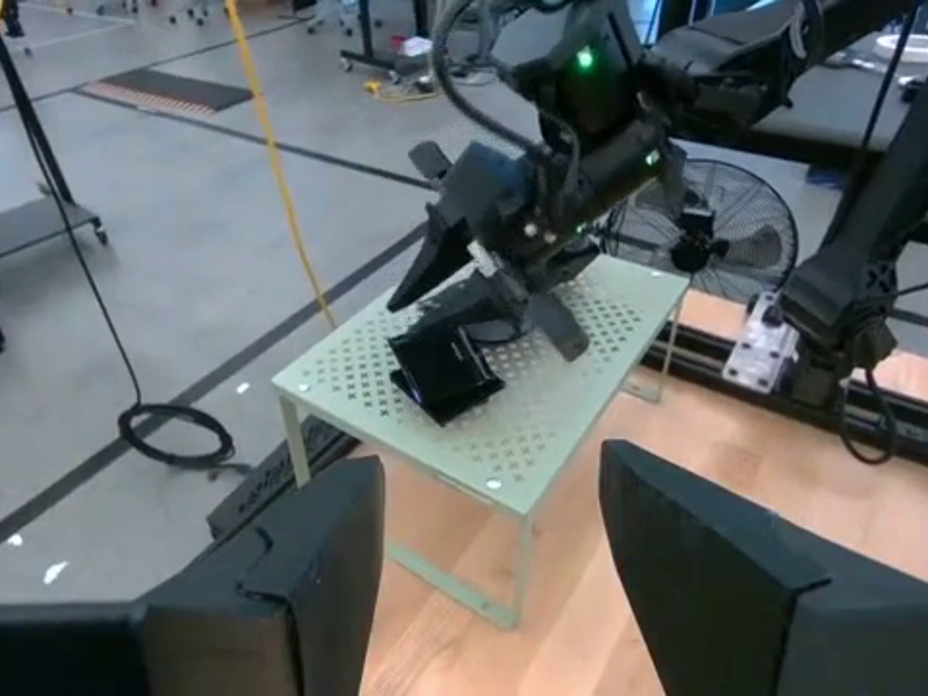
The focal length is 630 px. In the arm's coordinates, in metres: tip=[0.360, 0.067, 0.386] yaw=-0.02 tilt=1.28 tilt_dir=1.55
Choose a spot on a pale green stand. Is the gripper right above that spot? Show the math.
Pale green stand: pixel (580, 418)
Where the gripper would land: below the image
Offset right in the image ≈ 0.099 m
Offset up in the image ≈ 0.258 m
Image right, in the arm's axes = (cos(yaw), sin(yaw)) = (cos(-0.02), sin(-0.02)) = (1.000, -0.020)
Image up, in the arm's axes = (-sin(yaw), cos(yaw)) = (0.020, 1.000)
Move = offset right × image right + offset up × image up = 0.099 × (1.000, -0.020) + 0.258 × (0.020, 1.000) = (0.104, 0.256) m
Goal = tip + move = (0.360, 0.067) + (0.104, 0.256) = (0.464, 0.323) m
Distance to move = √(0.104² + 0.256²) = 0.276 m
Lined up (within 0.02 m)? 0.276 ≥ 0.02, so no
